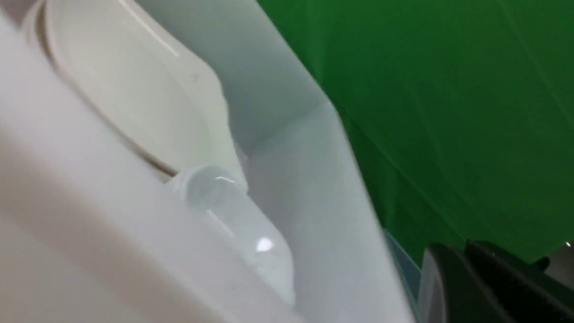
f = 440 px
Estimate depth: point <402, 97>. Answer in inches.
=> 26.3 inches.
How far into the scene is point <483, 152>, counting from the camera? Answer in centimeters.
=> Around 72.7 centimeters.
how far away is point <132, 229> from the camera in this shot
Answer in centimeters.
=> 12.0 centimeters.
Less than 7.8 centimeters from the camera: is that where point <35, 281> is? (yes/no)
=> no
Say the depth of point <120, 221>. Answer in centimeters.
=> I'd estimate 11.8 centimeters.
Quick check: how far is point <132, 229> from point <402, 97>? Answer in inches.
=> Estimated: 23.7 inches.
